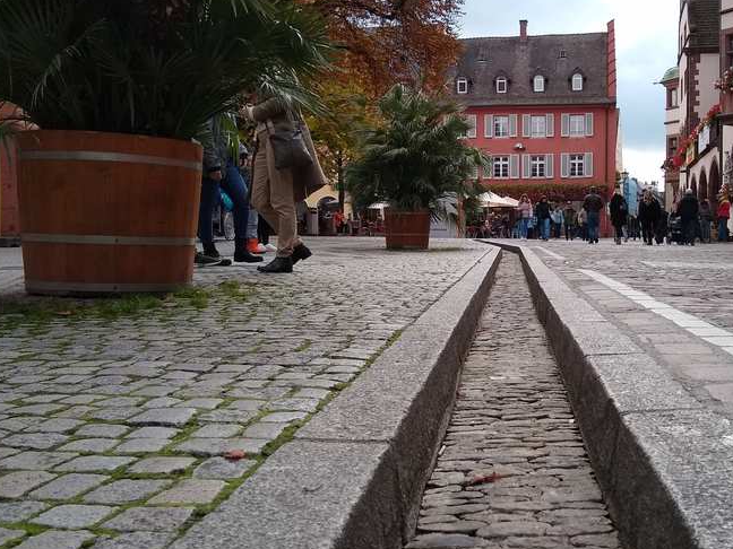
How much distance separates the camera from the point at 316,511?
2.03 metres

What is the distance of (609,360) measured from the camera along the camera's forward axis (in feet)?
12.8

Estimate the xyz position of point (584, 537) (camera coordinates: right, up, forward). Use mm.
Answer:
(593, -716, 2656)

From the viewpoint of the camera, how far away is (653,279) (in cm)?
1024

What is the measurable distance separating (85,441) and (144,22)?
4065 millimetres

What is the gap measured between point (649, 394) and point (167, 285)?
4.27 m

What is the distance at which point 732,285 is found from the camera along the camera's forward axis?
935cm

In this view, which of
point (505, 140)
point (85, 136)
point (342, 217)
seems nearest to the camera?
point (85, 136)

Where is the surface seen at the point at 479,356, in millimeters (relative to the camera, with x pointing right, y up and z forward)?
(660, -481, 5732)

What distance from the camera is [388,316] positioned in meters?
5.80

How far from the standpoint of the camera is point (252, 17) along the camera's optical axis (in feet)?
20.6

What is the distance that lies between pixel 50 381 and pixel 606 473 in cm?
209

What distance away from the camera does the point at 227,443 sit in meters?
2.71

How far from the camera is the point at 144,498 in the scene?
2218mm

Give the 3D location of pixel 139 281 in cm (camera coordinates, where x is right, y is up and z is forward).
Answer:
(-151, -5, 655)

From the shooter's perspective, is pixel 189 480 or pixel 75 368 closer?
pixel 189 480

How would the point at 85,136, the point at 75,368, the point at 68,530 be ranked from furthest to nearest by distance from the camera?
the point at 85,136 > the point at 75,368 > the point at 68,530

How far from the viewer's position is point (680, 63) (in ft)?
166

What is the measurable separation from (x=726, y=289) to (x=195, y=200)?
191 inches

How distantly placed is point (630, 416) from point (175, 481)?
1.35 metres

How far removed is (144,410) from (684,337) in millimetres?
2930

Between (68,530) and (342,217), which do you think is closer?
(68,530)

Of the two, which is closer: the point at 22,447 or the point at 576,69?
the point at 22,447
